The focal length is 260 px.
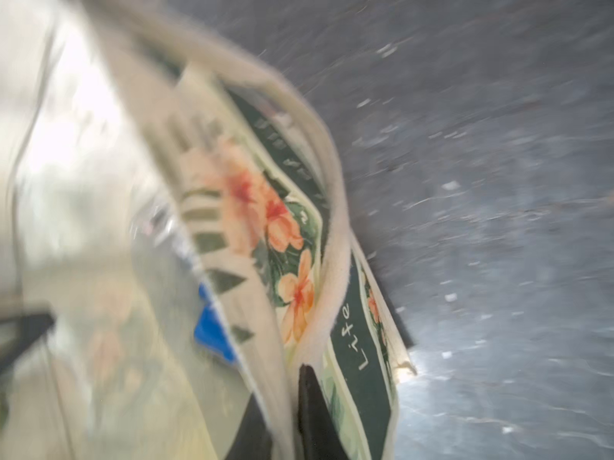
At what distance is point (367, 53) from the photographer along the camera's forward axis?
0.940ft

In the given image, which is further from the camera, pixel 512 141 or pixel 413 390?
pixel 413 390

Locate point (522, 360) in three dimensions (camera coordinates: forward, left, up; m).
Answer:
(0.258, -0.203, -0.116)

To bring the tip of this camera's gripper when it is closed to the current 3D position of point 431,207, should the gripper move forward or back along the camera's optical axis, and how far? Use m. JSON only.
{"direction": "forward", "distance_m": 0.180}

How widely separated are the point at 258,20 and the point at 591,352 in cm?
47.6

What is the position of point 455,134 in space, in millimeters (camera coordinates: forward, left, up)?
(265, -146, 88)

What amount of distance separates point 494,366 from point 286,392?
27.7 centimetres

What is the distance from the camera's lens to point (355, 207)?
0.30 m

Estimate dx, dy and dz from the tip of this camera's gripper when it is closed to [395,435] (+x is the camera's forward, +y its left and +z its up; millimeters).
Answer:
(203, -105, -166)

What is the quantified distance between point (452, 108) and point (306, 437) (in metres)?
0.29

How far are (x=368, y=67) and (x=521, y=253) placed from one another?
0.23 metres

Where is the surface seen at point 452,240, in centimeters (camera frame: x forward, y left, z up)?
(27.1, -14.6, -1.0)

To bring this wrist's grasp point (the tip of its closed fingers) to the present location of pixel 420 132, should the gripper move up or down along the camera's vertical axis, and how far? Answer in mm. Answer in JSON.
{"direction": "up", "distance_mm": 145}

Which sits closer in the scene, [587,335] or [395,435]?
[587,335]

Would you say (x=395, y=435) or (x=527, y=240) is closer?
(x=527, y=240)

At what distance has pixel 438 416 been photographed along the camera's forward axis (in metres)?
0.28

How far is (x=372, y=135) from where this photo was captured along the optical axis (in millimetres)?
290

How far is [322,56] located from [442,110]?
14.5 cm

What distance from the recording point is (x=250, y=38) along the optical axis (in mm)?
332

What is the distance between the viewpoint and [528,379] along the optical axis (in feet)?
0.84

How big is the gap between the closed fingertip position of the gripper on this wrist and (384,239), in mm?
220

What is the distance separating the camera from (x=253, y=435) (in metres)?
0.06

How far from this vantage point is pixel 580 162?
0.776 ft

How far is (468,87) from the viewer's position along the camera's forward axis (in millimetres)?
259

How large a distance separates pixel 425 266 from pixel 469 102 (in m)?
0.16
